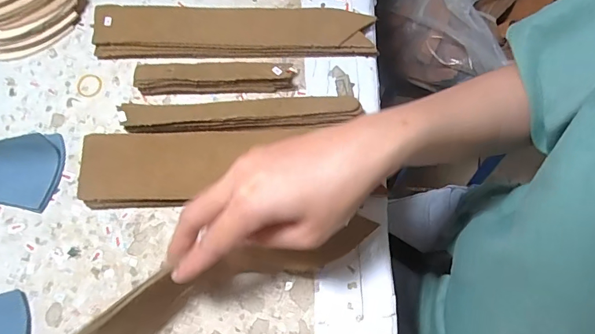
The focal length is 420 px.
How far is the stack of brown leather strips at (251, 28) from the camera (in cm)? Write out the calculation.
Endpoints: (93, 31), (366, 31)
Actual size ≈ 24.3 cm
Size in the image = 366 − 93 = 273 px
Depth = focal length × actual size ÷ size in the image = 420 × 24.3 ÷ 273 = 37.4 cm
